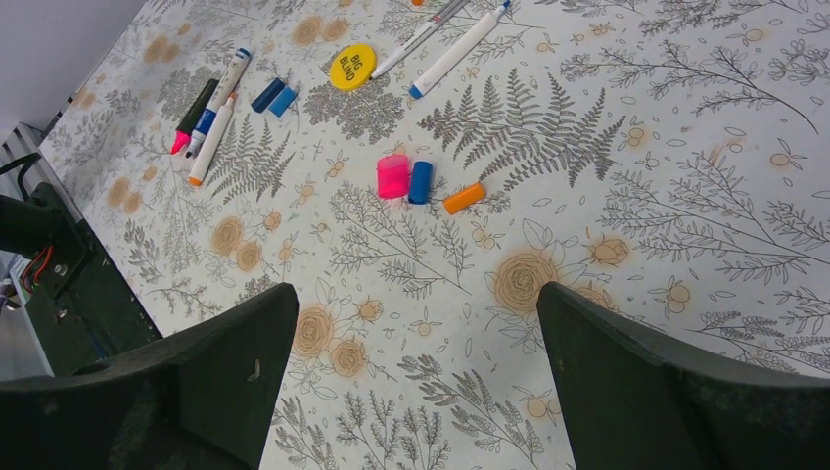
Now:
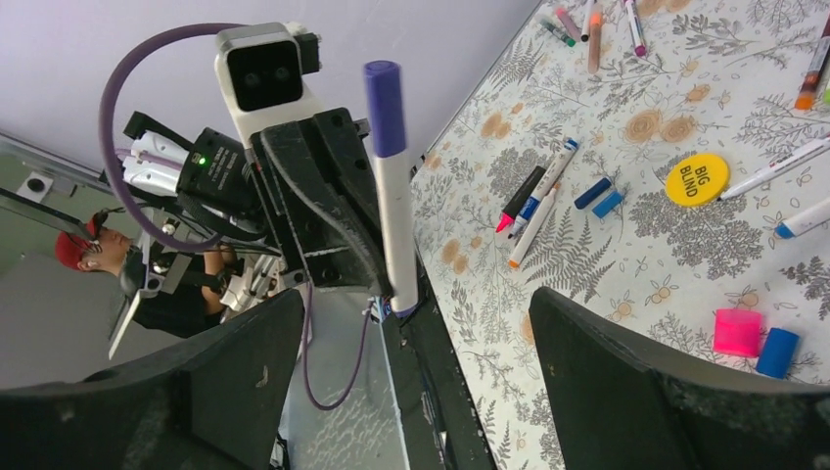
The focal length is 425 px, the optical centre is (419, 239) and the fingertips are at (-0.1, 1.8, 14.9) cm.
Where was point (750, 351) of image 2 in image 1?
[403, 186]
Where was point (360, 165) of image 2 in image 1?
out of view
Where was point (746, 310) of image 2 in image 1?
[397, 155]
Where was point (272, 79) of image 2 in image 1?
out of view
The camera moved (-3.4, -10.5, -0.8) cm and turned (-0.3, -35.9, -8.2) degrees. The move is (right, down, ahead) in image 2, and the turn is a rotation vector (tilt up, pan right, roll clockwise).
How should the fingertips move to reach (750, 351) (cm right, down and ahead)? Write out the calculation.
Match in image 1: (403, 186)
Lens distortion: small
Corrected for the turn = (403, 186) rotated by (0.3, 35.9, 8.2) degrees = (713, 193)
Shift in y = 193 - 351 = -158 px
Pixels from centre = 193 - 239 = -46 px
Depth = (focal length * move down - pixels from centre * move ahead) / shift = (425 * (-10.5) - (-46) * (-0.8)) / (-158) = (-4462.5 - 36.8) / (-158) = -4499.3 / (-158) = 28.5 cm
Right of the camera ≈ 22.6 cm
Down from the camera ≈ 7.6 cm
Offset = (right, down, depth) - fingertips = (22.6, 7.6, 28.5) - (-0.1, 1.8, 14.9) = (22.7, 5.8, 13.6) cm
If I closed now, would that point be between the fingertips? no
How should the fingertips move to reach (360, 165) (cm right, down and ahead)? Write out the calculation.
Match in image 1: out of view, so can't triangulate
Estimated depth ≈ 24.5 cm
Right of the camera = (x - centre x) * depth / focal length = (360 - 419) * 24.5 / 425 = -3.4 cm
Down from the camera = (y - centre y) * depth / focal length = (165 - 239) * 24.5 / 425 = -4.3 cm
Offset = (right, down, depth) - fingertips = (-3.4, -4.3, 24.5) - (-0.1, 1.8, 14.9) = (-3.3, -6.1, 9.6) cm
If I closed now, would that point be between the fingertips? no
